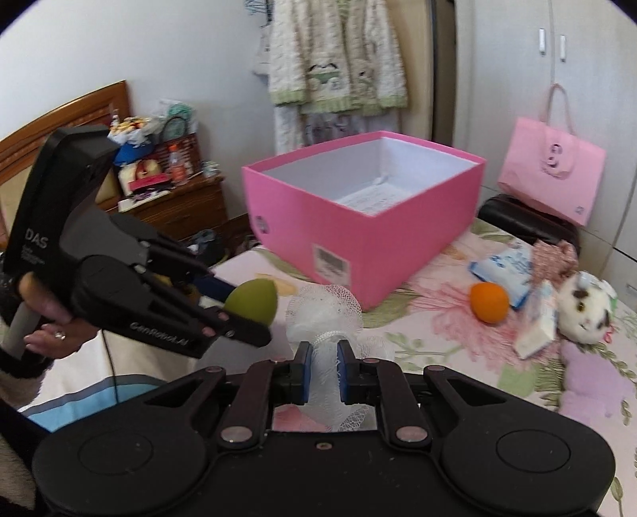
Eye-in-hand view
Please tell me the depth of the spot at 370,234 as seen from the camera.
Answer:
~24 cm
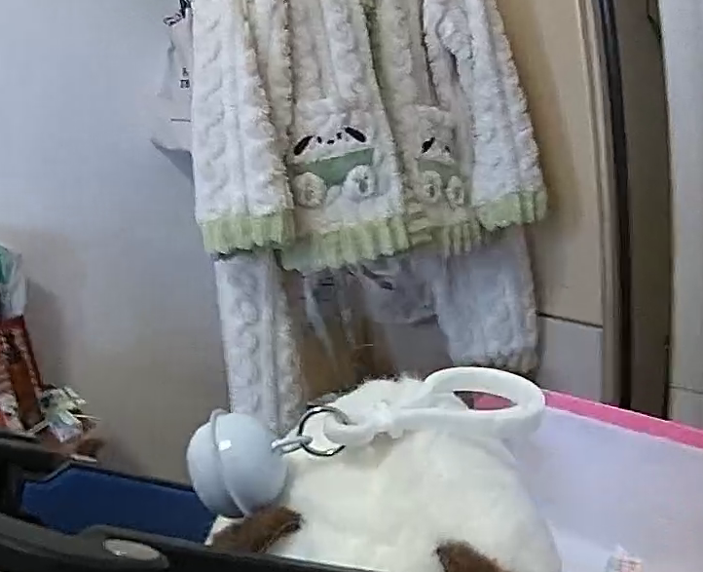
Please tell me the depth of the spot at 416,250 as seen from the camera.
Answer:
~110 cm
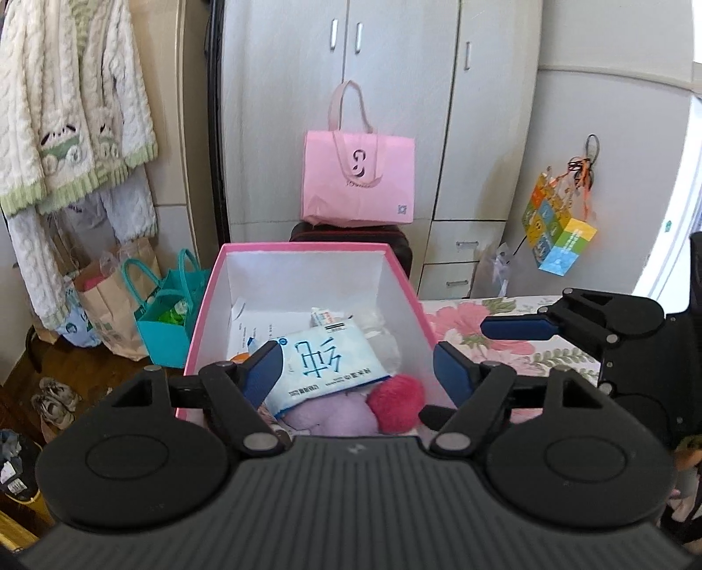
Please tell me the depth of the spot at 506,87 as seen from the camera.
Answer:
~92 cm
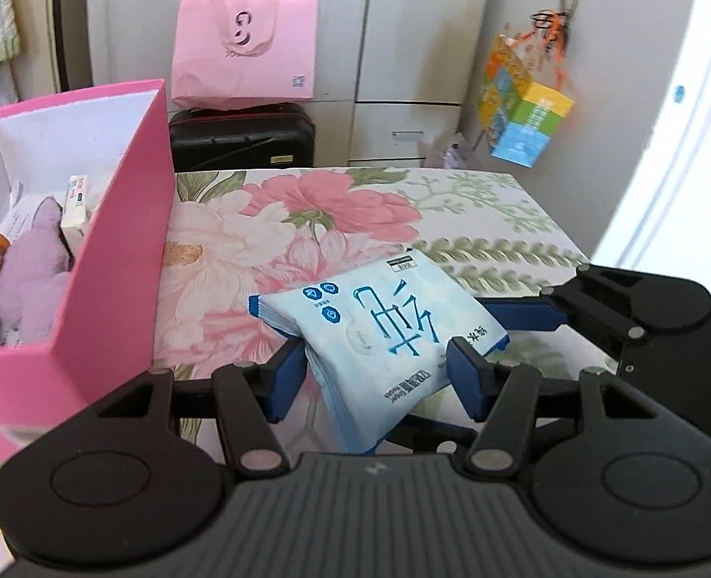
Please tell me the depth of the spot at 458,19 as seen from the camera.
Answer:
~87 cm
